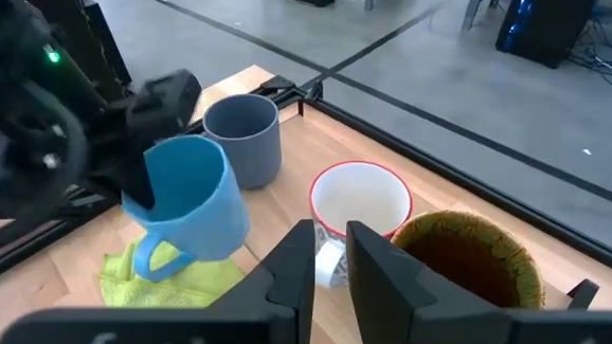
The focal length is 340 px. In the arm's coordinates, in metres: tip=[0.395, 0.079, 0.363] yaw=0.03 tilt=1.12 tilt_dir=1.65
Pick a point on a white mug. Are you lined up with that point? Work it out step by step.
White mug: pixel (359, 192)
Spot straight below the gripper: below the picture
Gap right in the picture ≈ 0.026 m
Gap up in the picture ≈ 0.131 m
Picture right, in the arm's axes = (cos(yaw), sin(yaw)) = (cos(0.03), sin(0.03)) = (1.000, 0.030)
Picture up, in the arm's axes = (-sin(yaw), cos(yaw)) = (-0.030, 1.000)
Move = gap right × picture right + gap up × picture up = 0.026 × (1.000, 0.030) + 0.131 × (-0.030, 1.000) = (0.022, 0.132) m
New position = tip + move = (0.395, 0.079) + (0.022, 0.132) = (0.417, 0.211) m
Distance to move = √(0.022² + 0.132²) = 0.134 m
Lined up (within 0.02 m)? 0.134 ≥ 0.02, so no
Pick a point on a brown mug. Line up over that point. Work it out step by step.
Brown mug: pixel (453, 239)
Spot straight below the gripper: below the picture
Gap right in the picture ≈ 0.097 m
Gap up in the picture ≈ 0.088 m
Picture right, in the arm's axes = (cos(yaw), sin(yaw)) = (cos(0.03), sin(0.03)) = (1.000, 0.030)
Picture up, in the arm's axes = (-sin(yaw), cos(yaw)) = (-0.030, 1.000)
Move = gap right × picture right + gap up × picture up = 0.097 × (1.000, 0.030) + 0.088 × (-0.030, 1.000) = (0.094, 0.091) m
New position = tip + move = (0.395, 0.079) + (0.094, 0.091) = (0.489, 0.170) m
Distance to move = √(0.094² + 0.091²) = 0.131 m
Lined up before the move (within 0.02 m)? 0.131 ≥ 0.02, so no
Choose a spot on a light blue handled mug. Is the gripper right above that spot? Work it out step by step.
Light blue handled mug: pixel (196, 219)
Spot straight below the gripper: below the picture
Gap right in the picture ≈ -0.100 m
Gap up in the picture ≈ 0.091 m
Picture right, in the arm's axes = (cos(yaw), sin(yaw)) = (cos(0.03), sin(0.03)) = (1.000, 0.030)
Picture up, in the arm's axes = (-sin(yaw), cos(yaw)) = (-0.030, 1.000)
Move = gap right × picture right + gap up × picture up = -0.100 × (1.000, 0.030) + 0.091 × (-0.030, 1.000) = (-0.103, 0.088) m
New position = tip + move = (0.395, 0.079) + (-0.103, 0.088) = (0.292, 0.167) m
Distance to move = √((-0.103)² + 0.088²) = 0.135 m
Lined up (within 0.02 m)? 0.135 ≥ 0.02, so no
